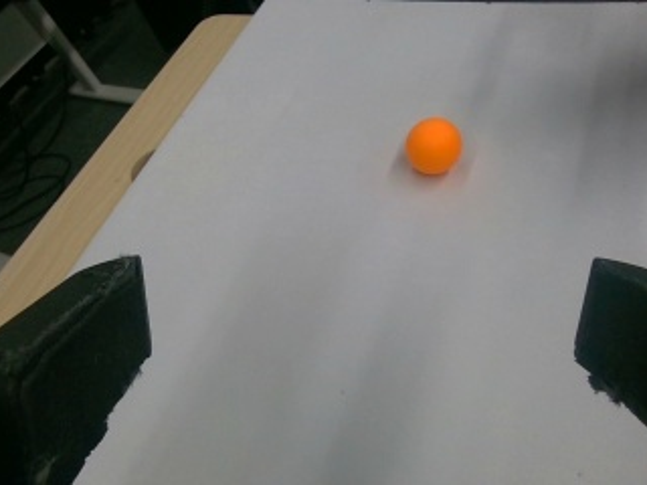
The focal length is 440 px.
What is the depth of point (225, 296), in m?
0.314
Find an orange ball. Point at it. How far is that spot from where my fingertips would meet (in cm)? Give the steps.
Where the fingertips would meet: at (361, 271), depth ≈ 11.4 cm
Orange ball: at (435, 144), depth ≈ 30.3 cm
Forward = object depth − fingertip depth = 30.3 − 11.4 = 18.9 cm
Right of the fingertips ≈ 6.8 cm
Down from the fingertips ≈ -7.5 cm
Total distance = √(forward² + right² + down²) = √(18.9² + 6.8² + (-7.5)²) = 21.4 cm
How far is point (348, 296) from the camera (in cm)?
29.5
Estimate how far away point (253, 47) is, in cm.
46.6
